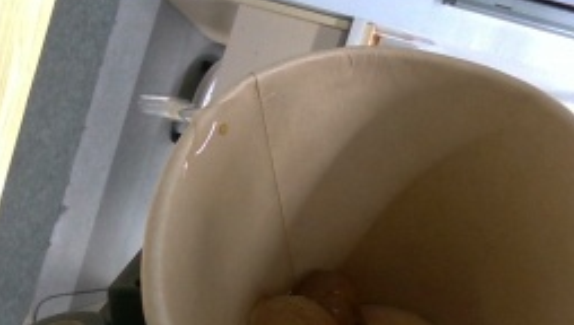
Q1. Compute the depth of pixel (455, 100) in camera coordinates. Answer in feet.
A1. Measured from the camera, pixel (455, 100) is 0.3 feet away.

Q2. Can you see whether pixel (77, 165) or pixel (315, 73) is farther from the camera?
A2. Of the pair pixel (77, 165) and pixel (315, 73), the one farther out is pixel (77, 165).

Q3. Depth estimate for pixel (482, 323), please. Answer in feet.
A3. The camera is separated from pixel (482, 323) by 0.4 feet.

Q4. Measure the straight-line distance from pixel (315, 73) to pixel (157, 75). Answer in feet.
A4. A string stretched from pixel (315, 73) to pixel (157, 75) would measure 5.9 feet.

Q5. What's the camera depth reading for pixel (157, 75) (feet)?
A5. Pixel (157, 75) appears at a camera distance of 5.9 feet.

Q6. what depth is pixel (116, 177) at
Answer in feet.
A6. From the look of it, pixel (116, 177) is 5.7 feet from the camera.

